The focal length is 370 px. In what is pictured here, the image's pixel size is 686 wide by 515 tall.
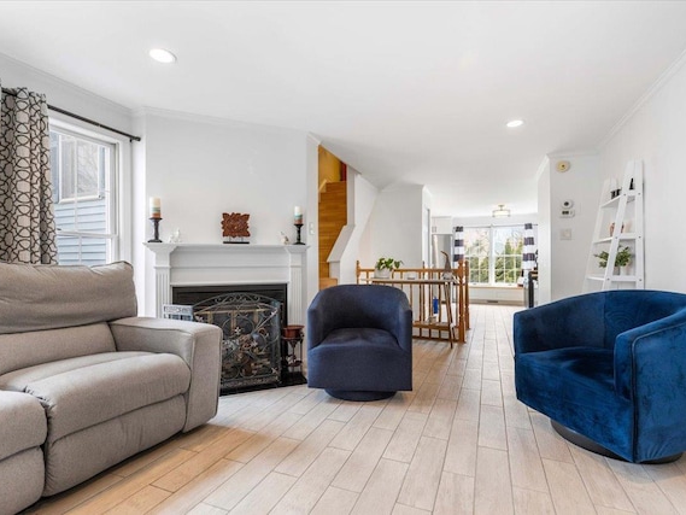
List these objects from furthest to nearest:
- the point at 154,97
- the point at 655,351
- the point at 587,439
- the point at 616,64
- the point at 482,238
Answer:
the point at 482,238 > the point at 154,97 > the point at 616,64 > the point at 587,439 > the point at 655,351

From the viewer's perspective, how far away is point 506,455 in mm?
1944

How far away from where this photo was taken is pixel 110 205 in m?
3.23

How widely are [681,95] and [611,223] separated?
1.46 m

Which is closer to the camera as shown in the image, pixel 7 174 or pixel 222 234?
pixel 7 174

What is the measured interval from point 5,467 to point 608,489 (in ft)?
8.06

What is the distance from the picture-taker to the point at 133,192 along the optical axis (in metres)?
3.29

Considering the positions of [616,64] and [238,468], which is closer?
[238,468]

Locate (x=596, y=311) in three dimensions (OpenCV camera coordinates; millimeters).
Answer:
(1683, 361, 2445)

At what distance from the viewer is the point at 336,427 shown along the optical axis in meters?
2.28

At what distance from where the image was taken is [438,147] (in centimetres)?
410

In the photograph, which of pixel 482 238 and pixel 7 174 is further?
pixel 482 238

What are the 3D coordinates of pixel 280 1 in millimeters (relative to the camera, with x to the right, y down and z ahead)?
(-309, -1260, 1814)

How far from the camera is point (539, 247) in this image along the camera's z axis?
515 cm

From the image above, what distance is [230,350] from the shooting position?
3060 millimetres

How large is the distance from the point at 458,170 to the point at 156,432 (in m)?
4.64

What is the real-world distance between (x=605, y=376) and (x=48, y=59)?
12.5 feet

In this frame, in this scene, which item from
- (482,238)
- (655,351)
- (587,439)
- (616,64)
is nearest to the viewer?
(655,351)

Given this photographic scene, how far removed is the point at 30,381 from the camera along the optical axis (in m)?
1.63

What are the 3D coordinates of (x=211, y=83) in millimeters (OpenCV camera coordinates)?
(-965, -1275, 2703)

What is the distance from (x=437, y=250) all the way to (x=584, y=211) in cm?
505

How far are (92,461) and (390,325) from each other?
205 centimetres

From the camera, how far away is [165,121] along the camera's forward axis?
3.27 meters
